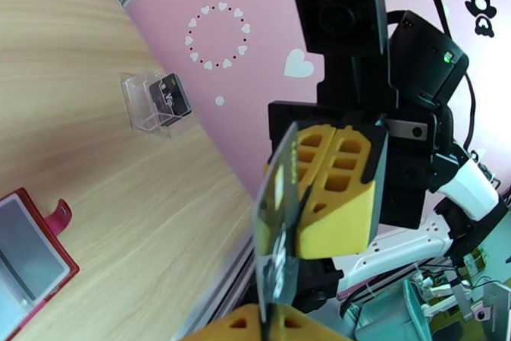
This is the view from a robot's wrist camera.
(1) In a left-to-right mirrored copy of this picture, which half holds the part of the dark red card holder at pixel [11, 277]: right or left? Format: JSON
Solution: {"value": "right"}
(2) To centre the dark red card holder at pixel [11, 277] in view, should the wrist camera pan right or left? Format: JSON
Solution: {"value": "left"}
